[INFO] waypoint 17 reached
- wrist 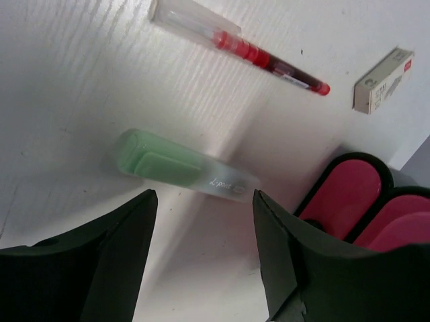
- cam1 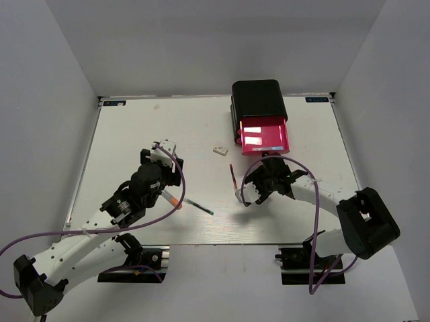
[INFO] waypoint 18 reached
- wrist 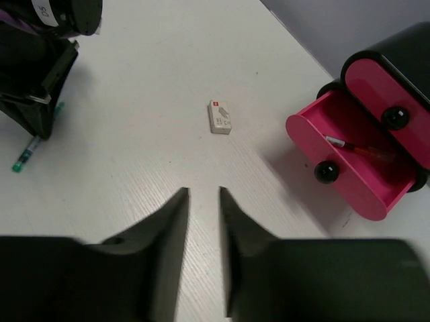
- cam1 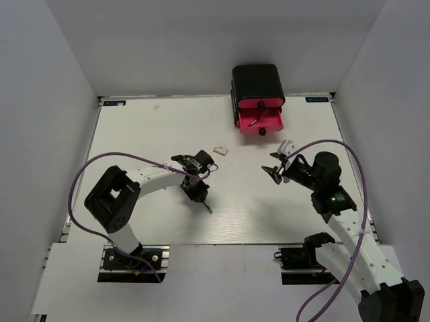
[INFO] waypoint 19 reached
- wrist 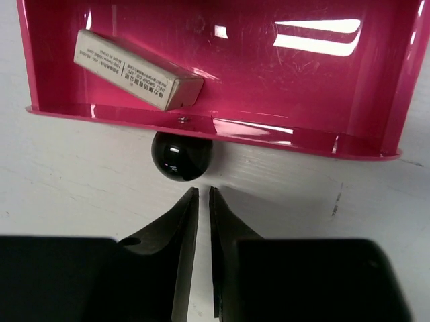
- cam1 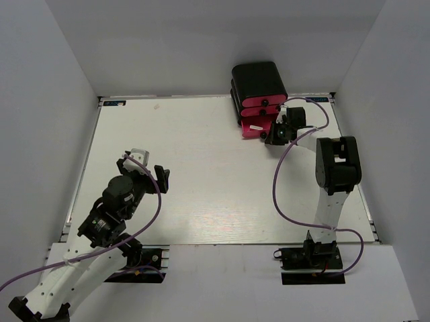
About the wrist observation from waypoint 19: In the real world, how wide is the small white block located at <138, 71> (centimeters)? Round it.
2 cm
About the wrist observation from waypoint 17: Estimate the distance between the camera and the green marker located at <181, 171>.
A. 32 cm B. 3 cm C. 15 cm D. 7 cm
C
